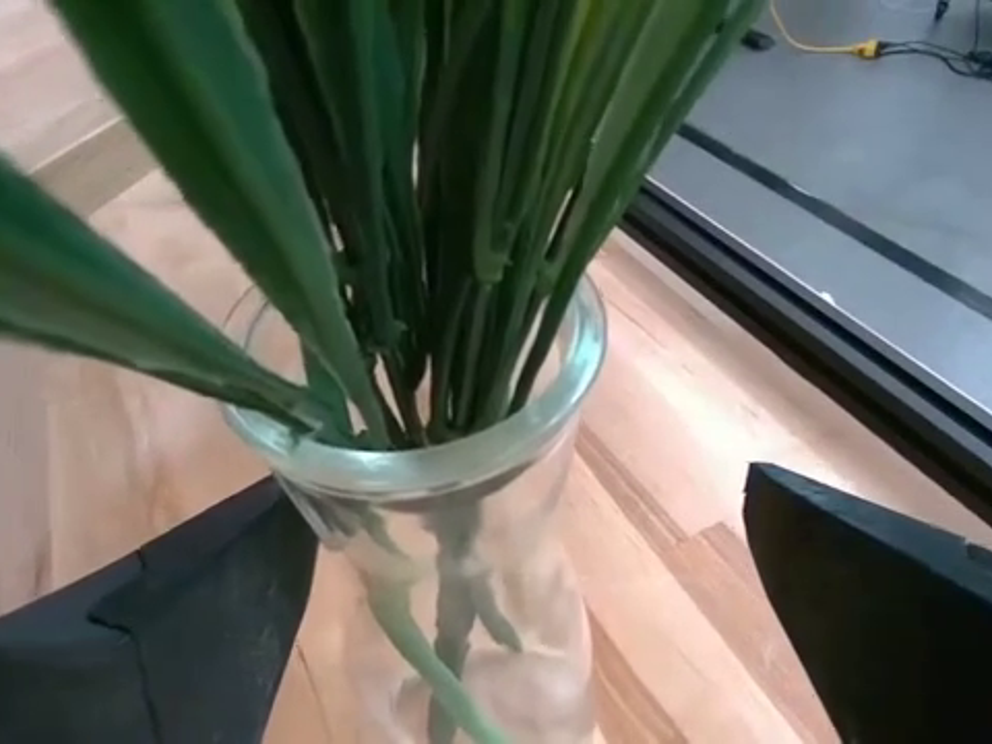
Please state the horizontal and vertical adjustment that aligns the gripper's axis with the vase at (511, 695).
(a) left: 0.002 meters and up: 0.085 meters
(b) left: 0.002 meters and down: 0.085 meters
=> (b)
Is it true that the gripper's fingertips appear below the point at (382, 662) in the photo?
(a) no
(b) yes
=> (a)
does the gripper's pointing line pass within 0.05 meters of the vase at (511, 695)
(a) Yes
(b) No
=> (b)
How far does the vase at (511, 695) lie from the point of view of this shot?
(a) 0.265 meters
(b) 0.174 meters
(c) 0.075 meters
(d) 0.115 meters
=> (b)
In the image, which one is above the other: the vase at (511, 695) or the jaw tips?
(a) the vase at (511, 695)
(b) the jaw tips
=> (b)
